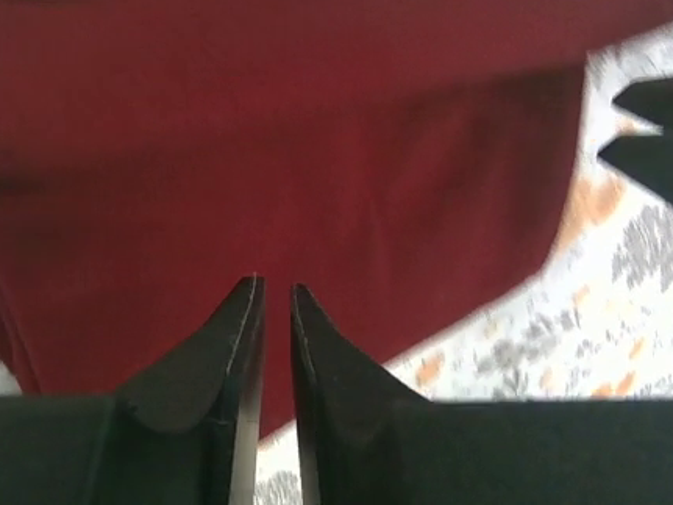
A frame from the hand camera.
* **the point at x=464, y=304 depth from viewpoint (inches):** 11
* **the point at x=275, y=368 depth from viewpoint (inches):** 9
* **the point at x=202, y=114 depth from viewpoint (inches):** 6
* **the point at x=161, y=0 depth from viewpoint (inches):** 6
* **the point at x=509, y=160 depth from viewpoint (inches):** 10
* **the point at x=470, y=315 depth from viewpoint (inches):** 11
